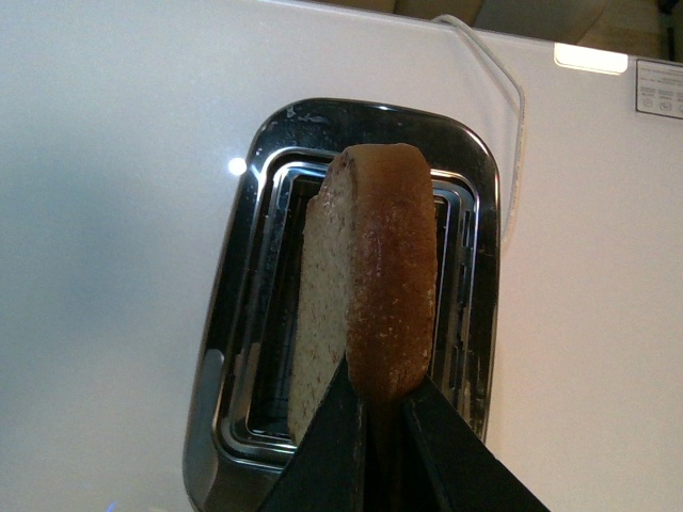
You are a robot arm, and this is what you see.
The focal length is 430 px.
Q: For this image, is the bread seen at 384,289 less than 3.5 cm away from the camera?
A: No
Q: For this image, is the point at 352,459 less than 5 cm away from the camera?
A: No
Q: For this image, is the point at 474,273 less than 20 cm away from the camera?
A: No
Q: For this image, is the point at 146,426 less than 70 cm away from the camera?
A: Yes
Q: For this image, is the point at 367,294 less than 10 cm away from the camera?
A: Yes
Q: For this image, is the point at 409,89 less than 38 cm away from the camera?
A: No
